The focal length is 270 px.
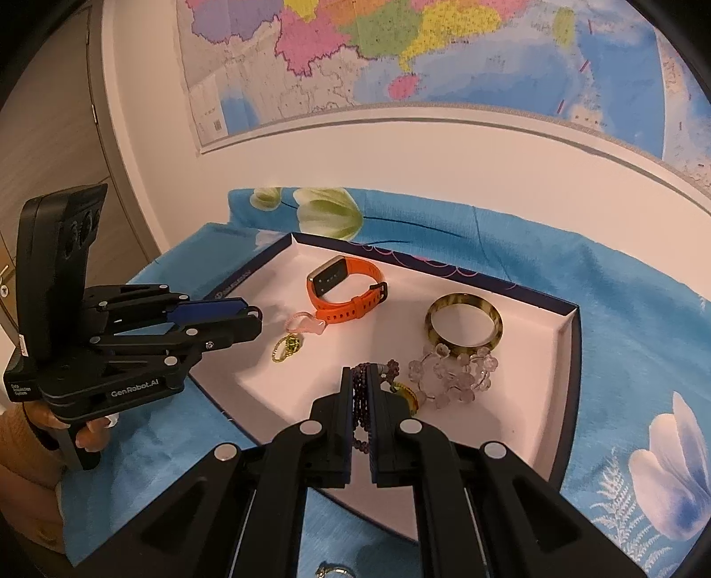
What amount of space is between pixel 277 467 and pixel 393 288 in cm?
19.8

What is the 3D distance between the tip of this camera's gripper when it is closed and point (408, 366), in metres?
0.064

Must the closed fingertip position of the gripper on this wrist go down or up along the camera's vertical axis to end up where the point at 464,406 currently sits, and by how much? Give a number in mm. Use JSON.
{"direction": "down", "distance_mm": 26}

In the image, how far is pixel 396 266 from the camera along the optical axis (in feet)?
0.799

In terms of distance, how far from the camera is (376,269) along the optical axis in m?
0.241

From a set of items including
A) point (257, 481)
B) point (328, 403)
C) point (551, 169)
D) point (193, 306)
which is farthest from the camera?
point (551, 169)

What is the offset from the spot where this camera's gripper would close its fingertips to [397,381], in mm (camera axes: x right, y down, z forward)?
(25, 12, 46)

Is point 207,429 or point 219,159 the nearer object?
point 207,429

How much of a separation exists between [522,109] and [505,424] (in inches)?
10.31

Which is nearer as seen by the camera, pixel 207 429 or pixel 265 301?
pixel 207 429

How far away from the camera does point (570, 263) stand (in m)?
0.207

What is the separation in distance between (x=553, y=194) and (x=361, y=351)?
0.238 meters

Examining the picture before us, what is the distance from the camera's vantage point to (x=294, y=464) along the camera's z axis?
6.3 centimetres

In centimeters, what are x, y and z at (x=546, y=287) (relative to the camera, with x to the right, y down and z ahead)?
(19.5, -2.1, 23.1)

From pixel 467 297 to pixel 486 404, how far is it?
0.093 m

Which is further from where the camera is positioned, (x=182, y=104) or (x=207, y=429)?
(x=182, y=104)

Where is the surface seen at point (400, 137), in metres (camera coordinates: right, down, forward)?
(0.048, -0.189, 0.258)

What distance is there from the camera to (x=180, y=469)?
0.455 ft

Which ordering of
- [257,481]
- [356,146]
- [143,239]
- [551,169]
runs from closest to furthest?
[257,481]
[551,169]
[356,146]
[143,239]

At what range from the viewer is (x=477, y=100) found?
0.606ft

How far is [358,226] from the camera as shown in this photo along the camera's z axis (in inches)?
13.57

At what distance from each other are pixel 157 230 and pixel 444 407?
138.8cm

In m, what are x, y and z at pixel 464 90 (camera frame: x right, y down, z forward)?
(0.103, -0.209, 0.184)

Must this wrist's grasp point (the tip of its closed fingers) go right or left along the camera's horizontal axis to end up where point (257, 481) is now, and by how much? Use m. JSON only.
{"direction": "left", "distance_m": 0.029}

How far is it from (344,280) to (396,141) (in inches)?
6.73

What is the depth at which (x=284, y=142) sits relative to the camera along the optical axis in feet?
1.141

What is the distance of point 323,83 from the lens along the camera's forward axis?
0.823ft
